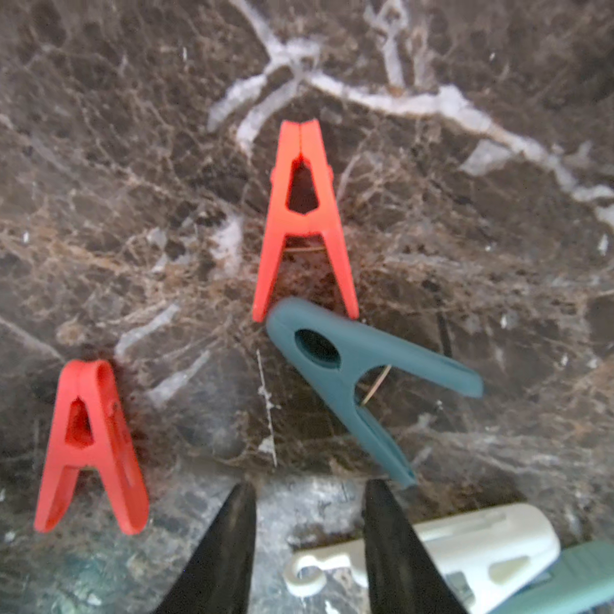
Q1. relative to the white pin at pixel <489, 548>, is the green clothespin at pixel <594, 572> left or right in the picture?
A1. right

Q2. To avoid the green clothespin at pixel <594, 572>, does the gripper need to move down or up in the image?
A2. up

